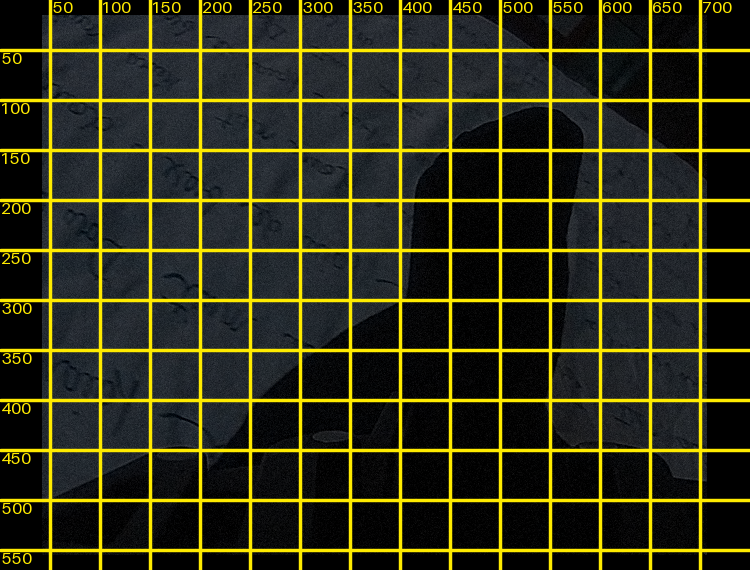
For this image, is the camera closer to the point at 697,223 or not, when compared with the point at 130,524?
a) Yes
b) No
b

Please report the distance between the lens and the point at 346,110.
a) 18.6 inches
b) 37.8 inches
a

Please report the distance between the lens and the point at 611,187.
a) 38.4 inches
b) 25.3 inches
b

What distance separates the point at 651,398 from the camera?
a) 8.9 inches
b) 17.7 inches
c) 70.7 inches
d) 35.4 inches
b

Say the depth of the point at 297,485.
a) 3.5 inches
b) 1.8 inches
a

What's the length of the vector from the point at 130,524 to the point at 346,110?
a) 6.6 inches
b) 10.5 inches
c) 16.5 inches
c

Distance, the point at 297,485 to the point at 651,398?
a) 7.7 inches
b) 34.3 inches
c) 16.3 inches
c

